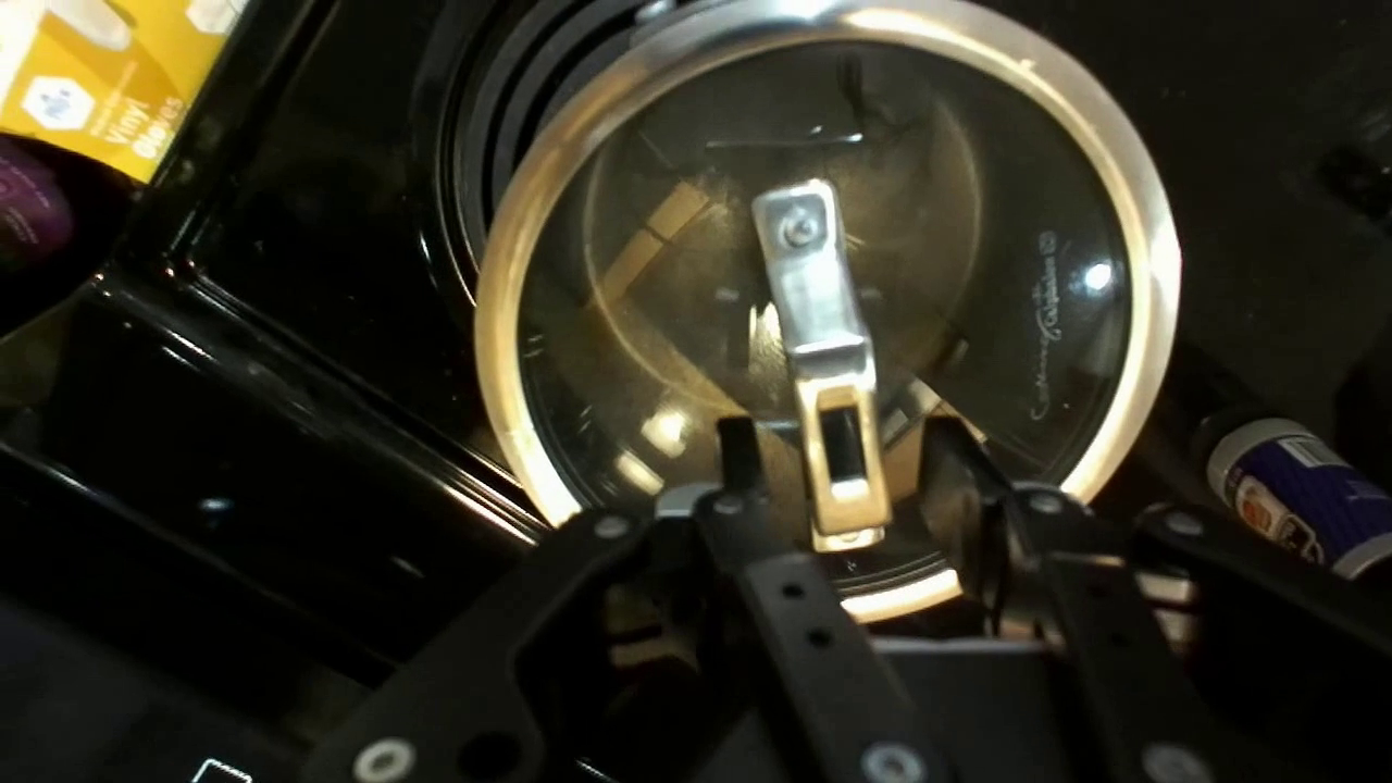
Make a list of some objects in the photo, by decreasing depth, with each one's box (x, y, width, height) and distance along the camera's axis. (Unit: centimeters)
1. purple object: [0, 137, 74, 135], 31.0 cm
2. yellow glove box: [0, 0, 247, 182], 30.6 cm
3. glass pot lid: [475, 0, 704, 619], 25.1 cm

